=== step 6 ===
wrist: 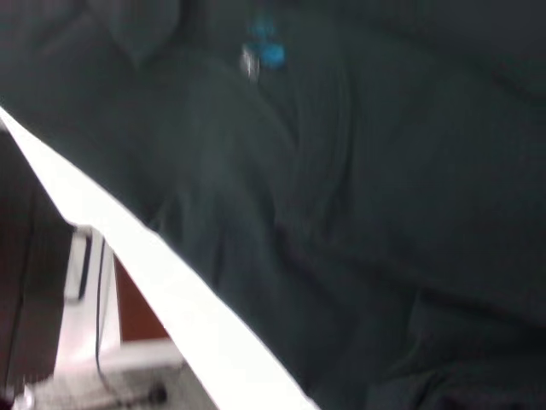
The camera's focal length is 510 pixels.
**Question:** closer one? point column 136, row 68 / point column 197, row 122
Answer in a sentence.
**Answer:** The closer one is point column 197, row 122.

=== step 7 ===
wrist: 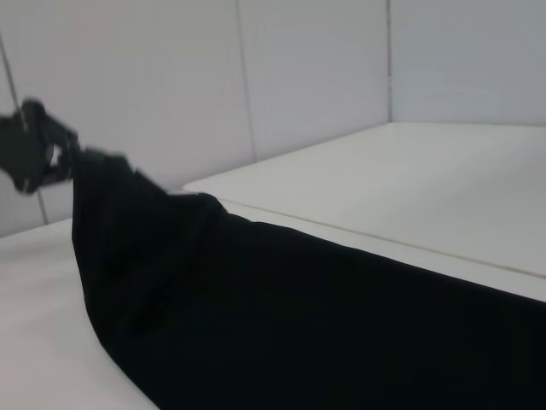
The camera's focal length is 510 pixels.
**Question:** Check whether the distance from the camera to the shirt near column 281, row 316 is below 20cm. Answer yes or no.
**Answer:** no

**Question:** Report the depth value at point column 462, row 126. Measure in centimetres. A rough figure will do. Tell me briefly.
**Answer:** Roughly 110cm.

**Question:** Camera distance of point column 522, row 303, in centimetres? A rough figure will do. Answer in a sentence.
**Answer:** Its depth is about 38cm.

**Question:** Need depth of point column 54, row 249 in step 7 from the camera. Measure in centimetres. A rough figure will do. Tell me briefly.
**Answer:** Looks like 64cm.

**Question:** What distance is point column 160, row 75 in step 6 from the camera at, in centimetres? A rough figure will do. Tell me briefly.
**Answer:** 40cm from the camera.

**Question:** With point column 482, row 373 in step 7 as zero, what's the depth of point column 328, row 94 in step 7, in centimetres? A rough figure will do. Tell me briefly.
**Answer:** About 78cm.

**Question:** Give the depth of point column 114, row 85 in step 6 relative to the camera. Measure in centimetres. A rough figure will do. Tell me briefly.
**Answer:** 44cm.

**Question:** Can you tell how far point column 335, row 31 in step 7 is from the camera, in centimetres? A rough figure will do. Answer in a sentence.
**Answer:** The camera is 106cm from point column 335, row 31 in step 7.

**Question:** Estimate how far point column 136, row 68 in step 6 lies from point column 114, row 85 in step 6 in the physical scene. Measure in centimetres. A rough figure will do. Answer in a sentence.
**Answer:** My estimate is 3cm.

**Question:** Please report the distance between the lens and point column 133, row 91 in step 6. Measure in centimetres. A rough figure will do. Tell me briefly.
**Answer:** 42cm.

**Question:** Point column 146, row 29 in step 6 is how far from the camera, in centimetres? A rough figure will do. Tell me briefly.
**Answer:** Around 41cm.

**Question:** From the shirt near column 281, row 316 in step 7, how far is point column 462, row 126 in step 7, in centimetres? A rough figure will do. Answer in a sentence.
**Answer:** My estimate is 84cm.

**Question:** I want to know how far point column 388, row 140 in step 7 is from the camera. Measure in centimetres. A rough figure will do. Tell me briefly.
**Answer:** 105cm or so.

